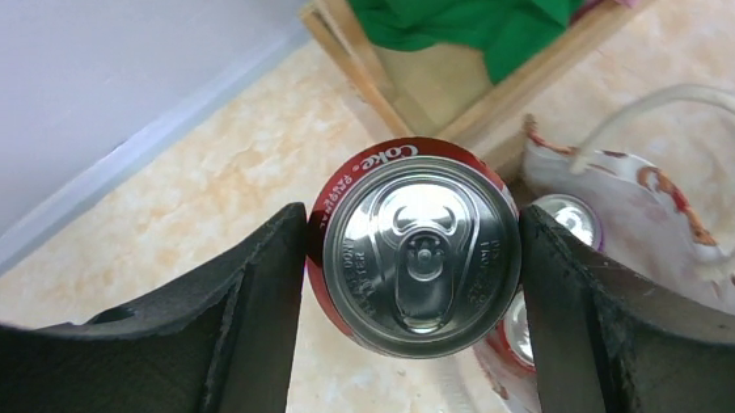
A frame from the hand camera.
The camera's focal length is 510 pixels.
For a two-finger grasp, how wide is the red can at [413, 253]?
Roughly 5.6 cm.
